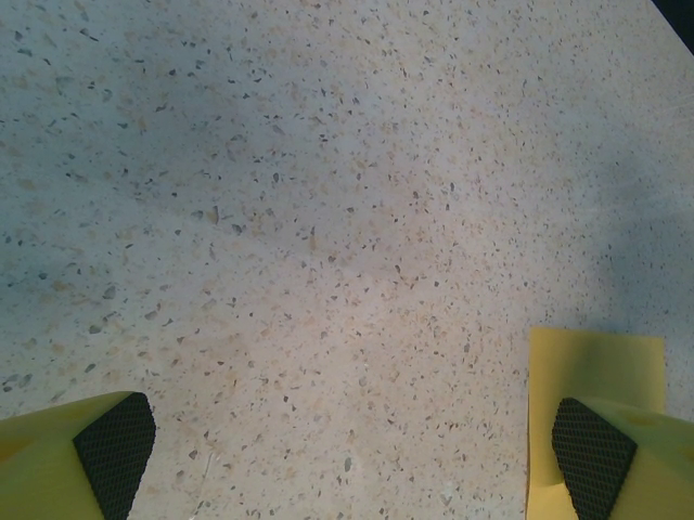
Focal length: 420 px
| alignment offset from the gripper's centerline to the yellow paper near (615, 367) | 19.0 centimetres right, then 13.5 centimetres down |
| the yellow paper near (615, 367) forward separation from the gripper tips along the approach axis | 17.0 centimetres |
